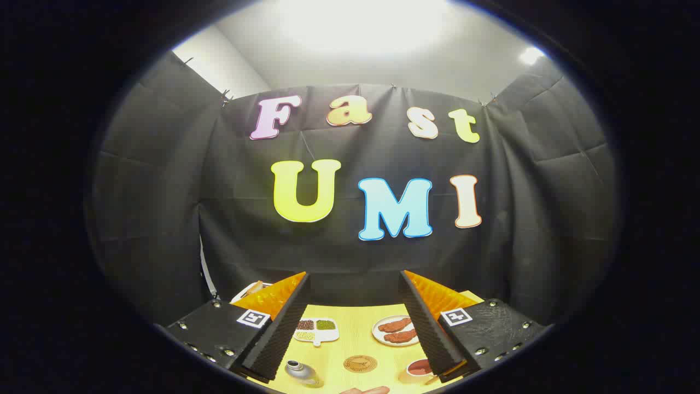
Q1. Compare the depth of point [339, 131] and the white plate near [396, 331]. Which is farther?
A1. Point [339, 131]

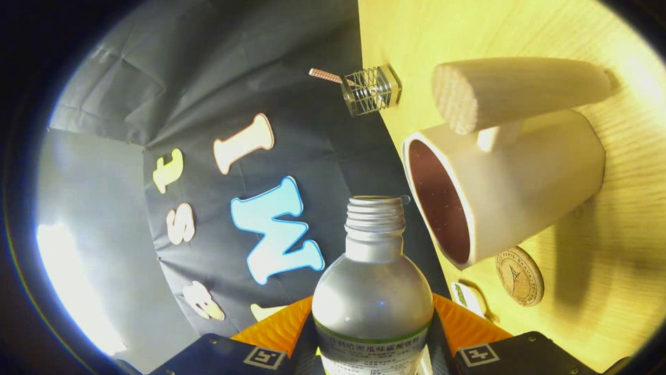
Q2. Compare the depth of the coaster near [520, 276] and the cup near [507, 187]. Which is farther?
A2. The coaster

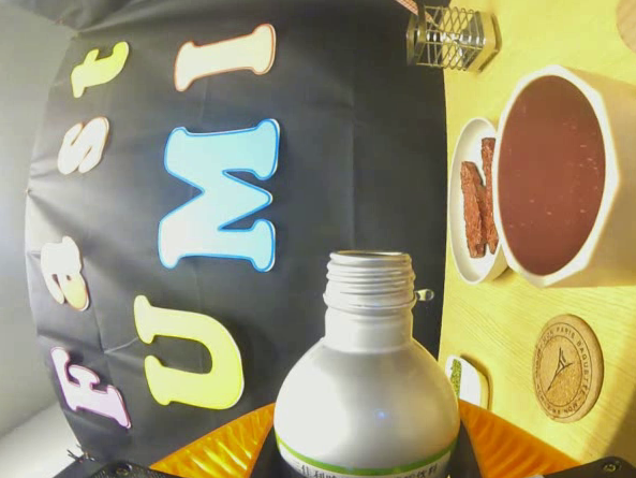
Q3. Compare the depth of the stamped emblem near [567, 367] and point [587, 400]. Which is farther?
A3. The stamped emblem near [567, 367]

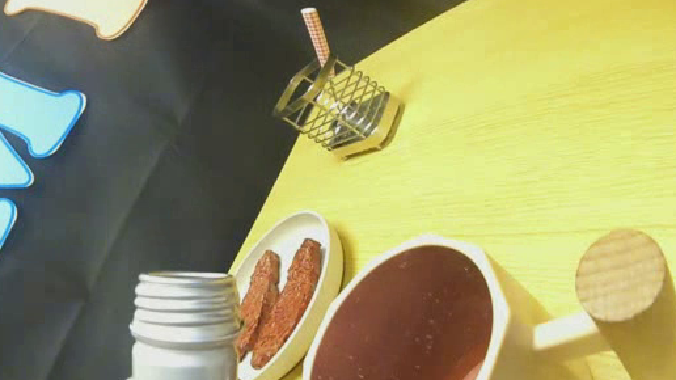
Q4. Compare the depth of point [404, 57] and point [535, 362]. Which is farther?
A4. Point [404, 57]

